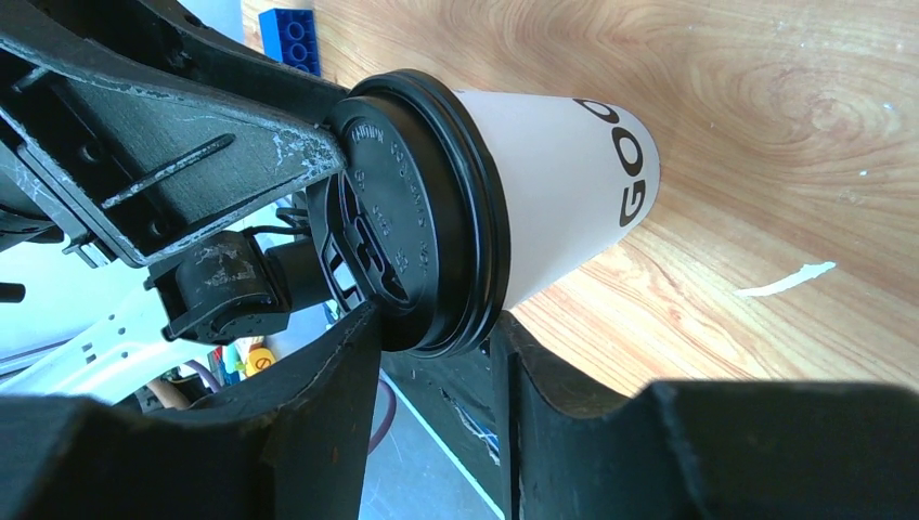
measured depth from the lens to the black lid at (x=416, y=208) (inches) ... 4.7
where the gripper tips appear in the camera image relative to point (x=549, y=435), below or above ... above
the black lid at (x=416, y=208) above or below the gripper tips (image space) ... above
